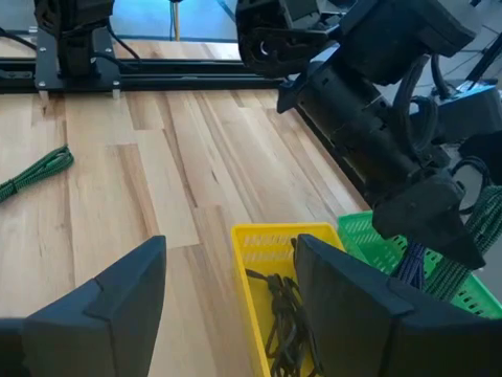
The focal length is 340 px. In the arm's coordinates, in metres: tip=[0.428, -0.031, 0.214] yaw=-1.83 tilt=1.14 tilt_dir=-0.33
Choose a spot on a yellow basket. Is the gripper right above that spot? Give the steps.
Yellow basket: pixel (273, 243)
Where the gripper would land: below the picture
Gap right in the picture ~ 0.094 m
Gap up in the picture ~ 0.146 m
Picture right, in the arm's axes = (cos(yaw), sin(yaw)) = (cos(-1.83), sin(-1.83)) = (-0.256, -0.967)
Picture up, in the arm's axes = (-sin(yaw), cos(yaw)) = (0.967, -0.256)
Move = gap right * picture right + gap up * picture up = 0.094 * (-0.256, -0.967) + 0.146 * (0.967, -0.256) = (0.117, -0.128) m
New position = tip + move = (0.428, -0.031) + (0.117, -0.128) = (0.545, -0.159) m
Distance to move = sqrt(0.117**2 + (-0.128)**2) = 0.173 m
Lined up (within 0.02 m)? 0.173 >= 0.02, so no
